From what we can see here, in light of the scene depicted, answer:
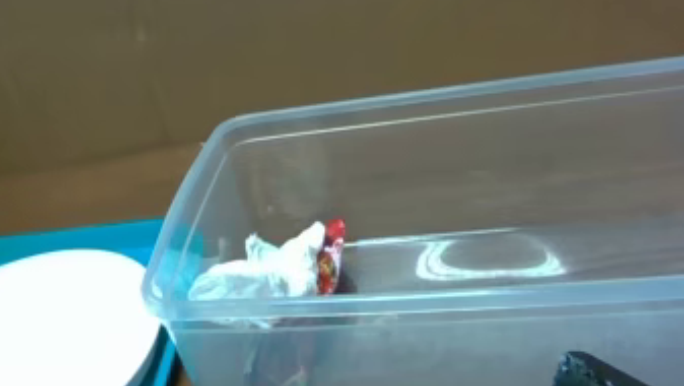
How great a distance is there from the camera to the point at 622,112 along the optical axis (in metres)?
0.390

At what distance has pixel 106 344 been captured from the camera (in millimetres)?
381

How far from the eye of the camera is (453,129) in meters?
0.401

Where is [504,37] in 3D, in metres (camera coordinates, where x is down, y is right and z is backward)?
(-0.133, 0.136, -0.583)

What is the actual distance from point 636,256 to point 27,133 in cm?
52.6

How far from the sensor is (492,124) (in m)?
0.399

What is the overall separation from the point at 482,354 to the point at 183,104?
0.425 meters

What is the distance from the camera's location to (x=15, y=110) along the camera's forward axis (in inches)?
23.64

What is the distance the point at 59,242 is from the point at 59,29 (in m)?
0.209

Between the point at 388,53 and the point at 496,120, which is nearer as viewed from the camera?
the point at 496,120

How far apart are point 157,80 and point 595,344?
453mm

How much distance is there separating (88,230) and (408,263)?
9.44 inches

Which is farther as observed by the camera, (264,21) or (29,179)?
(29,179)

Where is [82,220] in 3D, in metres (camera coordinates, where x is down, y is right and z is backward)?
(0.024, -0.219, -0.534)

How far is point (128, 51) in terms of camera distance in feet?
1.888

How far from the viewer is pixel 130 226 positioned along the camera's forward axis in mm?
475

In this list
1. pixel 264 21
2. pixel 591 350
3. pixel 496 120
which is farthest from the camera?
pixel 264 21

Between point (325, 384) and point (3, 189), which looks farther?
point (3, 189)

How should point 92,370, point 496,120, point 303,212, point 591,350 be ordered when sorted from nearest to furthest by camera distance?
1. point 591,350
2. point 92,370
3. point 496,120
4. point 303,212

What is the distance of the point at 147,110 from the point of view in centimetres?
60.6

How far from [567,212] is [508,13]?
222mm

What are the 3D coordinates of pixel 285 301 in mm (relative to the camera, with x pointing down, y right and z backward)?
(41, -22, -253)

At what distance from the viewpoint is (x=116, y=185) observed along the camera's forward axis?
58.0 cm
